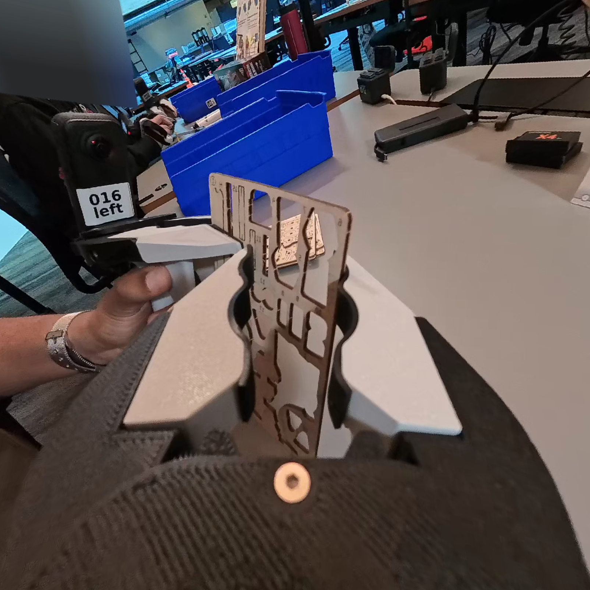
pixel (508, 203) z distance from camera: 30.2 centimetres
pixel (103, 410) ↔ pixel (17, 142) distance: 112.8 centimetres
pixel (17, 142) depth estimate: 80.1 centimetres
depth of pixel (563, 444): 17.0 centimetres
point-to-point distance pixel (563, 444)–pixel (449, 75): 72.1 centimetres
